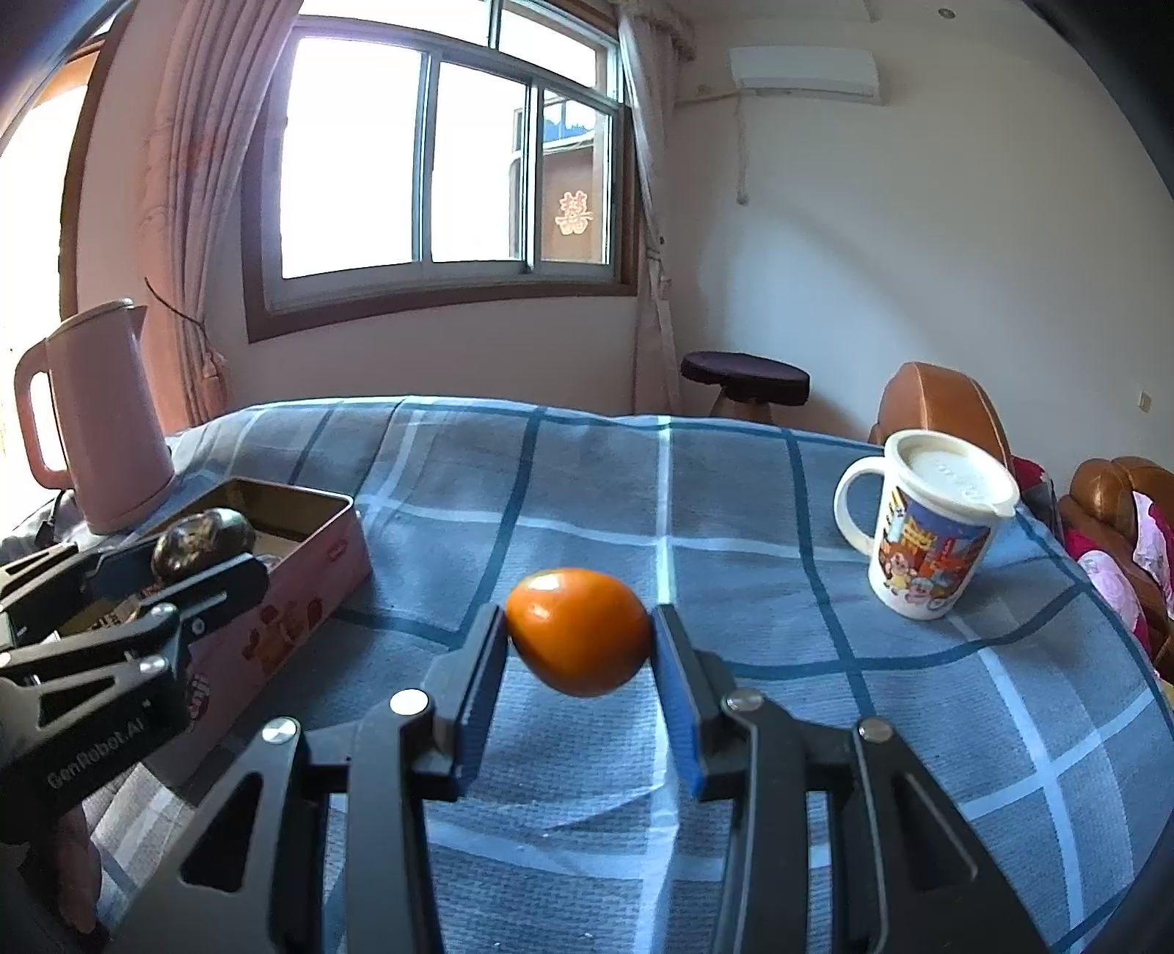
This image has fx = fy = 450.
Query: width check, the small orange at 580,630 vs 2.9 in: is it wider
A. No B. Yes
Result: A
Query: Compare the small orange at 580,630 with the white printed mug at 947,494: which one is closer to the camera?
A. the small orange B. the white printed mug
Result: A
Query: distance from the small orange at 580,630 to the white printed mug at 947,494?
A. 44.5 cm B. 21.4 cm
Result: B
